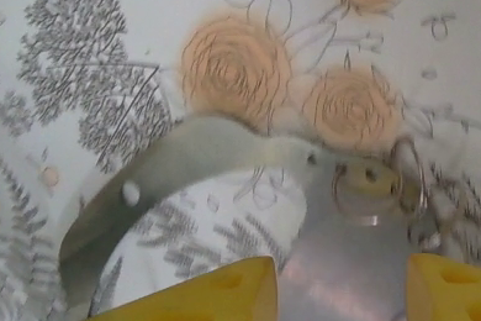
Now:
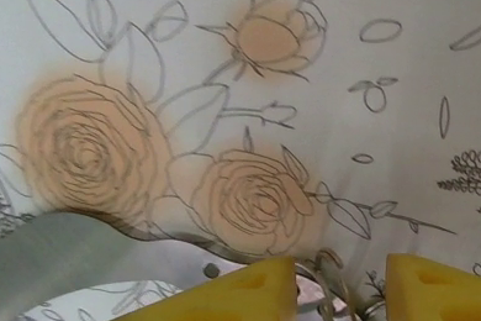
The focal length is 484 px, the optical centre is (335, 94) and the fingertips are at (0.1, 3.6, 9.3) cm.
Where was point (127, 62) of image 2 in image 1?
[267, 7]
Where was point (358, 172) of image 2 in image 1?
[425, 85]
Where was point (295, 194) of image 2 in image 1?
[378, 102]
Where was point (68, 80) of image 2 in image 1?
[223, 21]
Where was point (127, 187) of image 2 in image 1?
[256, 97]
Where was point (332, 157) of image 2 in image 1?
[407, 74]
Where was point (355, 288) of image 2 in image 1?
[421, 172]
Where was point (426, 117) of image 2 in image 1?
[475, 44]
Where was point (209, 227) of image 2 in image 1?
[313, 127]
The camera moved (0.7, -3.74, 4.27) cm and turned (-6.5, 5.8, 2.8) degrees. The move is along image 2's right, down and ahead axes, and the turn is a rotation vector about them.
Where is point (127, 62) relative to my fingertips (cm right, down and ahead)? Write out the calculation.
Same point in image 1: (267, 7)
Lens distortion: small
Without the rotation = (267, 7) rotated by (6.5, -5.8, -2.8) degrees = (208, -49)
Disparity in y = -49 - 62 = -111 px
Pixels from centre = -49 - 94 = -143 px
Depth = (focal length · move down - pixels from centre · move ahead) / disparity = (484 · (-3.74) - (-143) · 4.27) / (-111) = (-1810.16 - (-610.61)) / (-111) = -1199.55 / (-111) = 10.8 cm
Right of the camera = (x - centre x) · depth / focal length = (127 - 335) · 10.8 / 484 = -4.6 cm
Down from the camera = (y - centre y) · depth / focal length = (62 - 94) · 10.8 / 484 = -0.7 cm
From the fingertips = (right, down, depth) - fingertips = (-4.6, -0.7, 10.8) - (0.1, 3.6, 9.3) = (-4.7, -4.3, 1.5) cm
Between the fingers? no
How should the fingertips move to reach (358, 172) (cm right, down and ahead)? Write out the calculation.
Same point in image 1: (425, 85)
Lens distortion: small
Without the rotation = (425, 85) rotated by (6.5, -5.8, -2.8) degrees = (374, 27)
Disparity in y = 27 - 172 = -145 px
Pixels from centre = 27 - 94 = -67 px
Depth = (focal length · move down - pixels from centre · move ahead) / disparity = (484 · (-3.74) - (-67) · 4.27) / (-145) = (-1810.16 - (-286.09)) / (-145) = -1524.07 / (-145) = 10.5 cm
Right of the camera = (x - centre x) · depth / focal length = (358 - 335) · 10.5 / 484 = 0.5 cm
Down from the camera = (y - centre y) · depth / focal length = (172 - 94) · 10.5 / 484 = 1.7 cm
From the fingertips = (right, down, depth) - fingertips = (0.5, 1.7, 10.5) - (0.1, 3.6, 9.3) = (0.4, -1.9, 1.2) cm
Between the fingers? no
